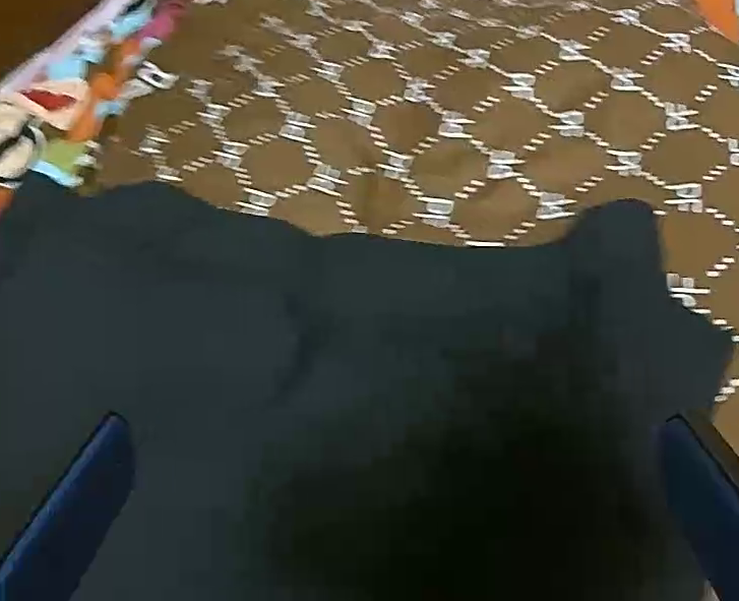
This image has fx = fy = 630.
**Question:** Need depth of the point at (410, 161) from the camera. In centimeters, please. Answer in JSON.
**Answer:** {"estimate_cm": 55.7}

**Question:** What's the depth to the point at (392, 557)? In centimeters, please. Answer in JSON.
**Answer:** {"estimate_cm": 23.8}

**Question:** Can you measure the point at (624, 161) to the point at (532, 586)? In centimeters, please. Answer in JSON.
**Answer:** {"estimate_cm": 37.4}

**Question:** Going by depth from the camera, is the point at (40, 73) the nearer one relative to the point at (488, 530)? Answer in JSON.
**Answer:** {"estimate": false}

